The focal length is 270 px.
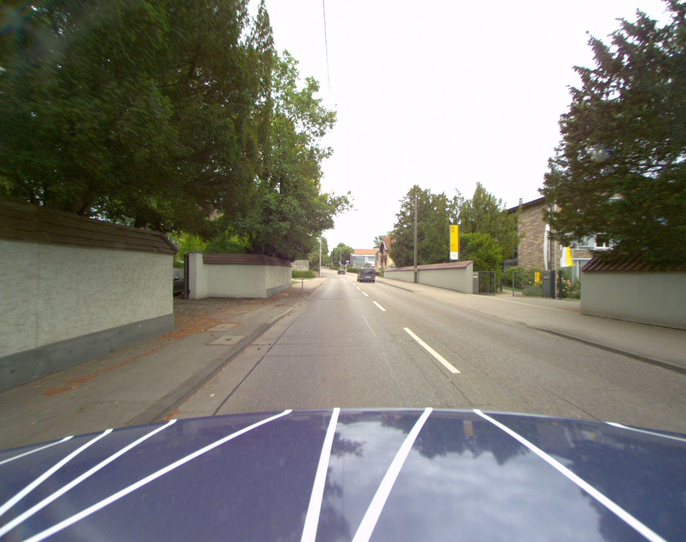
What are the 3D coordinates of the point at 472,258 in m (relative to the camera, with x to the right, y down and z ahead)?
(9.11, -0.89, 19.40)

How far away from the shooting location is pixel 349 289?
75.7ft

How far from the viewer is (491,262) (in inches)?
771

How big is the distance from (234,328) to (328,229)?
1026 cm

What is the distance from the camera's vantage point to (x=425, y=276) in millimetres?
26943

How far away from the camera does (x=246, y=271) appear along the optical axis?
14147 mm

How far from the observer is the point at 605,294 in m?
8.71

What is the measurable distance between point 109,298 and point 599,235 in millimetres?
14028

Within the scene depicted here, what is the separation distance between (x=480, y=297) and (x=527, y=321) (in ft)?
23.7

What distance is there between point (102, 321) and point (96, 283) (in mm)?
649

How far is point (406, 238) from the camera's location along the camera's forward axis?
123 ft

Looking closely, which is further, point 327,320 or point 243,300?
point 243,300

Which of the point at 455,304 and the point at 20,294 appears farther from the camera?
the point at 455,304

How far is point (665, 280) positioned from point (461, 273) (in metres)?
11.8

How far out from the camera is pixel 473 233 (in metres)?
21.9

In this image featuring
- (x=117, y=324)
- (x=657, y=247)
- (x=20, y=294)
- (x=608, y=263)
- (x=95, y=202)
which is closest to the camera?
(x=20, y=294)

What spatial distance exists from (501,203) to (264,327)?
22.1 meters

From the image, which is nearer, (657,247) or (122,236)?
(122,236)

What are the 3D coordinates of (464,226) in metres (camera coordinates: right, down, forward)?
(9.76, -3.51, 22.11)

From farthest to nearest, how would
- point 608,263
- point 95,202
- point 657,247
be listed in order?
point 608,263 > point 657,247 > point 95,202

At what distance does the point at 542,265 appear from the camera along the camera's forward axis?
27.7m

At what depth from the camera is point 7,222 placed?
10.6 ft

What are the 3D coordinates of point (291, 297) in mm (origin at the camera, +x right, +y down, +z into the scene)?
(-3082, 1558, 16152)
